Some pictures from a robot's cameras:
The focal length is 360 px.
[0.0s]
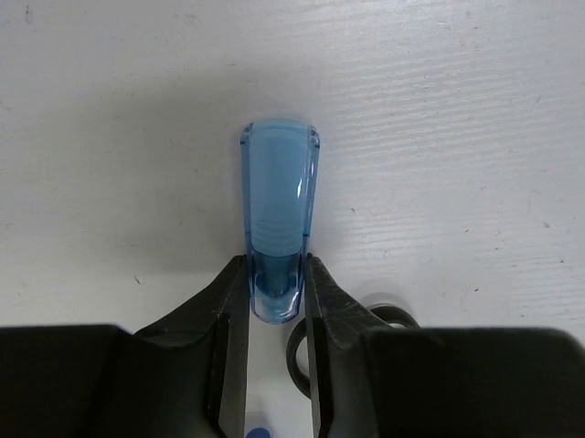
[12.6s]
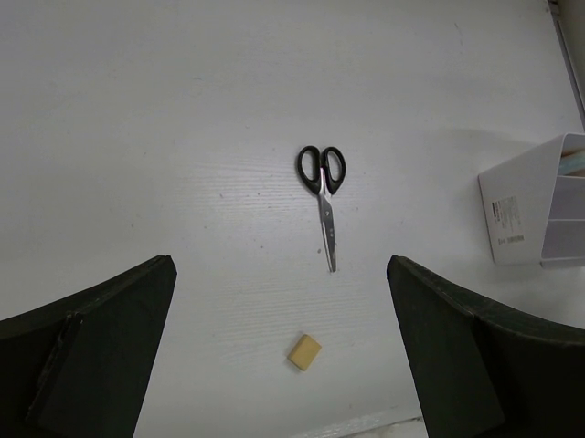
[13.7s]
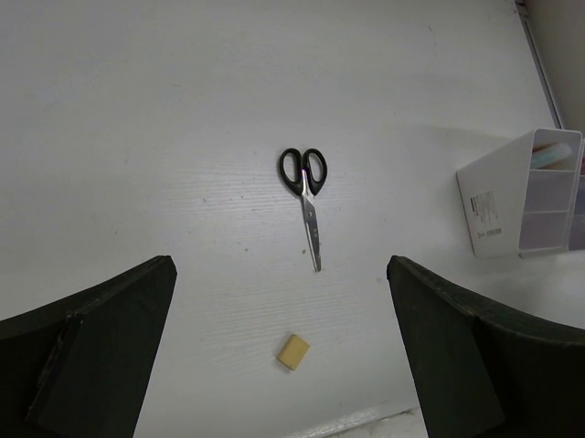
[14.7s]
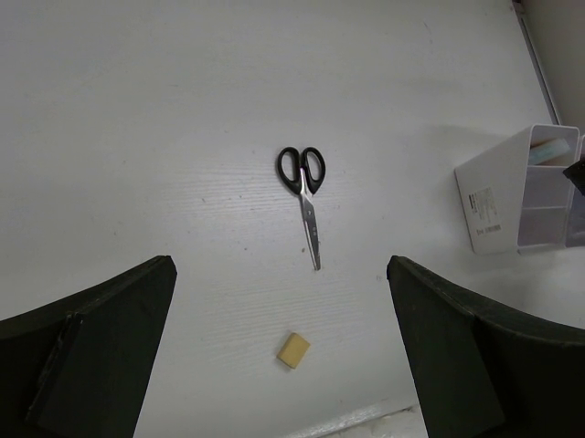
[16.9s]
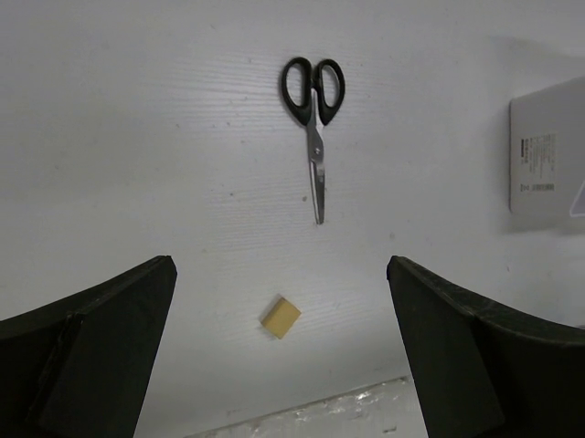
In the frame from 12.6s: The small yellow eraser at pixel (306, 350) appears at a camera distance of 15.2 inches.
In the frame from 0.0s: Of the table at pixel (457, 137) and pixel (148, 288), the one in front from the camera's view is the table at pixel (457, 137).
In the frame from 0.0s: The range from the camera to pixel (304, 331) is 6.4 inches.
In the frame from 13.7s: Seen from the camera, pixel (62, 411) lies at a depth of 3.1 inches.
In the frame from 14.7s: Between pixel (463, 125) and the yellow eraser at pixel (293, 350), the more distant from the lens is pixel (463, 125).
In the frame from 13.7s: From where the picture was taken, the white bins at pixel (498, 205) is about 19.3 inches away.
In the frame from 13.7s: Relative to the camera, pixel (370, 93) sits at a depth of 21.1 inches.
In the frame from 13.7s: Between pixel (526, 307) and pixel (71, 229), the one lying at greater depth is pixel (526, 307).
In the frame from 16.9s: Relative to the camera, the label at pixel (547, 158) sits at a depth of 15.4 inches.
